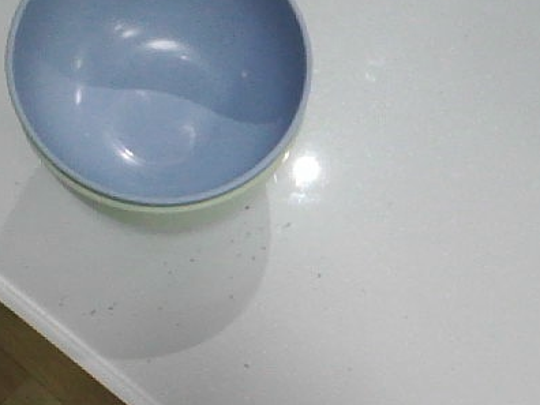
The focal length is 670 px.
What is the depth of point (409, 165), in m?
0.369
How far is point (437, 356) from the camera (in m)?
0.331
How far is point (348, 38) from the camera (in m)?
0.400
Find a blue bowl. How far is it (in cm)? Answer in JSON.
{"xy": [158, 98], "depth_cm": 36.7}
